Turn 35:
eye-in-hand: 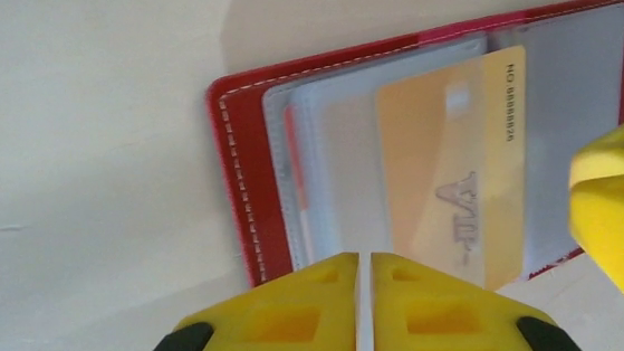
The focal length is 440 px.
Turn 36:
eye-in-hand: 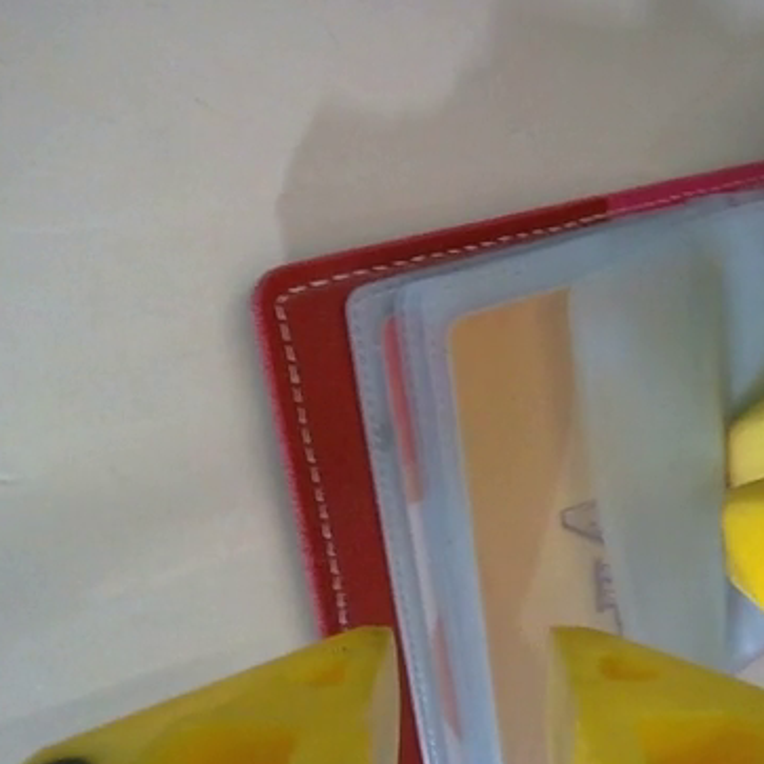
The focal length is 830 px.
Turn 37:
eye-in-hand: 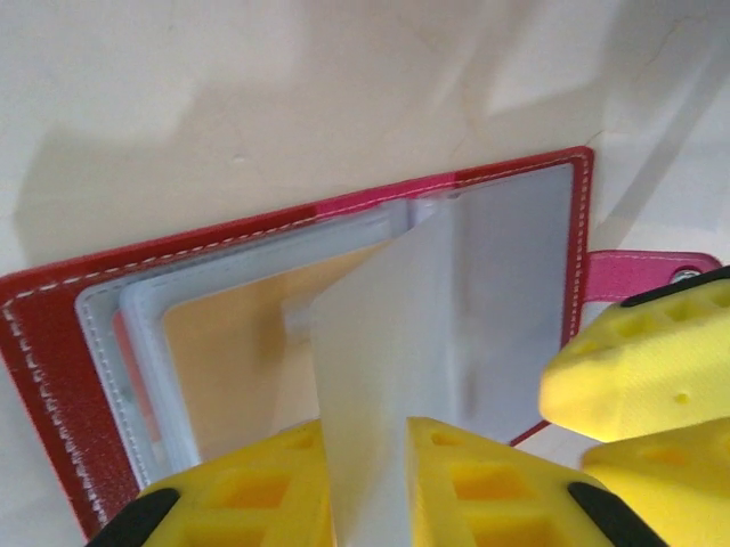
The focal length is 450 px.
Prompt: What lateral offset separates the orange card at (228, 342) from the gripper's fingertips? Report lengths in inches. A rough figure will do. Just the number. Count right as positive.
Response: -1

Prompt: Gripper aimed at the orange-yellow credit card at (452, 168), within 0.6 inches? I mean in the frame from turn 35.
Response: no

